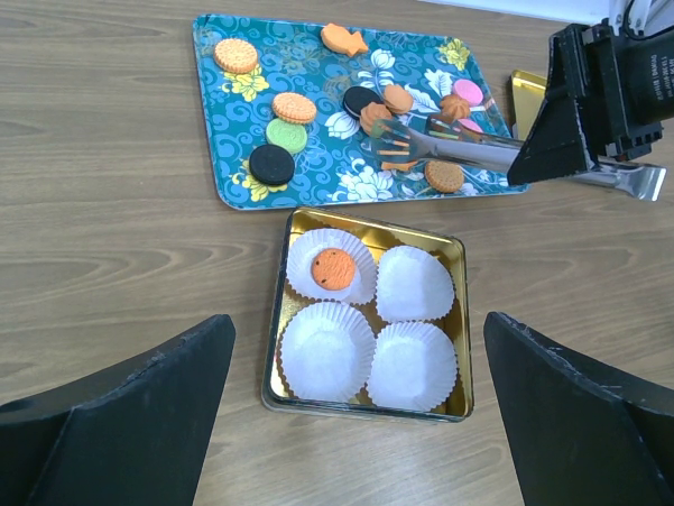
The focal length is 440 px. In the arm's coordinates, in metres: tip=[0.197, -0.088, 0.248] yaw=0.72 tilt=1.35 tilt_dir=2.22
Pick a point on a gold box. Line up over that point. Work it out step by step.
Gold box: pixel (273, 370)
Spot straight below the gripper: (277, 420)
Error right in the image: about -0.009 m
Error up in the image: about 0.036 m
Image right, in the arm's axes = (cos(yaw), sin(yaw)) = (cos(0.72), sin(0.72)) = (0.752, 0.659)
Image up, in the arm's axes = (-sin(yaw), cos(yaw)) = (-0.659, 0.752)
Move = error right * image right + error up * image up = -0.009 * (0.752, 0.659) + 0.036 * (-0.659, 0.752) = (-0.030, 0.021) m
Goal = tip + move = (0.197, -0.088) + (-0.030, 0.021) = (0.167, -0.067) m
Distance to move = sqrt((-0.030)^2 + 0.021^2) = 0.037 m
Lined up to begin with (within 0.02 m)? 0.037 >= 0.02, so no
